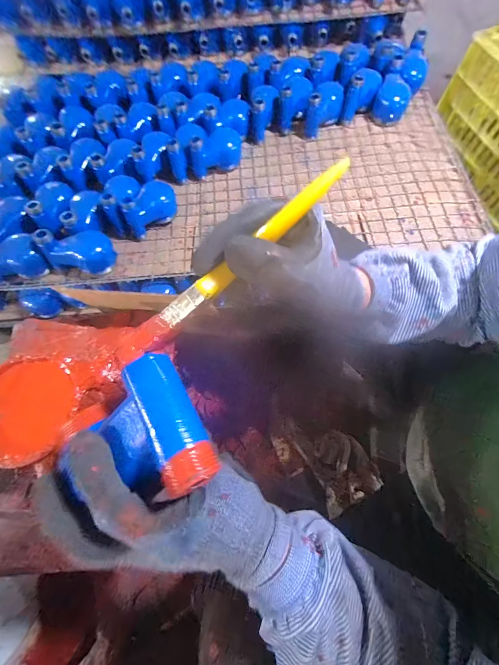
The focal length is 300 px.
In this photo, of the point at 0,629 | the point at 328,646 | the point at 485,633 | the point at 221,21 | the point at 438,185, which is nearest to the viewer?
the point at 328,646

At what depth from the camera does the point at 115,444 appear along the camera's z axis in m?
0.194

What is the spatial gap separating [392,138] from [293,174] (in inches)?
11.00

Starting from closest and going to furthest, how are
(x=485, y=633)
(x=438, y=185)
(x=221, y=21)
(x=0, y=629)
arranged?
(x=0, y=629), (x=485, y=633), (x=438, y=185), (x=221, y=21)

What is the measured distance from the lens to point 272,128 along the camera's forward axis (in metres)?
0.784

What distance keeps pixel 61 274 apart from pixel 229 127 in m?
0.528

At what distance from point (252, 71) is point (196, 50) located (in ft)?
0.746

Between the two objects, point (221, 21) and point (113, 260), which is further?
point (221, 21)

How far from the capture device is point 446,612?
24.0 cm

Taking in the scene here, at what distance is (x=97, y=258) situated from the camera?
0.605m

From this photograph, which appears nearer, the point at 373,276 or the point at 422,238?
the point at 373,276

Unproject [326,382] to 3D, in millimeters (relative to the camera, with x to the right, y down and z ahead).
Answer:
(188, 122, 718)

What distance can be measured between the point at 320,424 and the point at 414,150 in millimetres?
727

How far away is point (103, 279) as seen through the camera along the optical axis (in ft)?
2.105

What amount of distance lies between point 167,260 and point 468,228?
665mm

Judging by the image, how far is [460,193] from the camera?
2.240 feet

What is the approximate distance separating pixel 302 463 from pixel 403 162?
0.773 m

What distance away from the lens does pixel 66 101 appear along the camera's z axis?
73.4cm

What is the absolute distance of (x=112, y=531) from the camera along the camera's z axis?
0.164 metres

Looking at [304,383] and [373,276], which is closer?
[373,276]

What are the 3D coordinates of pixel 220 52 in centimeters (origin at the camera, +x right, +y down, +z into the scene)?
(-8.5, -81.5, 86.2)

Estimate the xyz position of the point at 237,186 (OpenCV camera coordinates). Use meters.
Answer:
(-0.030, -0.367, 0.741)

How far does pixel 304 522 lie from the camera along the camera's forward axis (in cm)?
25.5
